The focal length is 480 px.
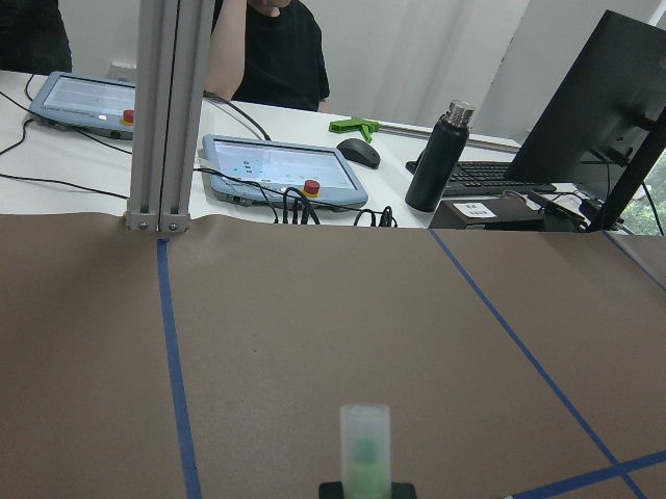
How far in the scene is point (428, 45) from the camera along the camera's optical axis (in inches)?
95.93

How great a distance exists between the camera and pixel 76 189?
0.765 m

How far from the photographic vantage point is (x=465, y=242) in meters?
0.747

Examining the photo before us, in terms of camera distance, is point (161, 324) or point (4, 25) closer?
point (161, 324)

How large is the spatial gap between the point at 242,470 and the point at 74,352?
17.4cm

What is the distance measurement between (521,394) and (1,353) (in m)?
0.490

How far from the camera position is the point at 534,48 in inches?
82.91

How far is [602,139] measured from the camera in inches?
37.91

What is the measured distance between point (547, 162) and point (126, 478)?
0.886 meters

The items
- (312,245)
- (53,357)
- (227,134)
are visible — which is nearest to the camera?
(53,357)

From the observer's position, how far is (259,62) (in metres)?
1.336

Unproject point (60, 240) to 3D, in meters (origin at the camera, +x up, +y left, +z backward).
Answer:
(0.012, 0.286, -0.507)

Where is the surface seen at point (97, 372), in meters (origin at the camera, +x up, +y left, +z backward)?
(-0.100, 0.194, -0.398)

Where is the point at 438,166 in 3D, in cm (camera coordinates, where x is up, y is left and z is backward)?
(17.0, -21.2, -97.0)

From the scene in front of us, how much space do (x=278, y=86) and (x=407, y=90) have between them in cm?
135.5

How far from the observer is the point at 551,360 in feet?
1.883

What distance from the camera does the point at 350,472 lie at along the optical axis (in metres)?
0.144

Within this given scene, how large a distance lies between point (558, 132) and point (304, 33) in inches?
32.32

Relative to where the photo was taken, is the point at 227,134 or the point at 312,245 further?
the point at 227,134

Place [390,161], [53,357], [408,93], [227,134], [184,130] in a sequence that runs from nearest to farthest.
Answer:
1. [53,357]
2. [184,130]
3. [227,134]
4. [390,161]
5. [408,93]

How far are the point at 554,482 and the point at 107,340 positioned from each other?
419 mm

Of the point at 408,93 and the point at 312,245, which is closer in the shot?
the point at 312,245

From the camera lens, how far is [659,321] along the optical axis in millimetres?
716
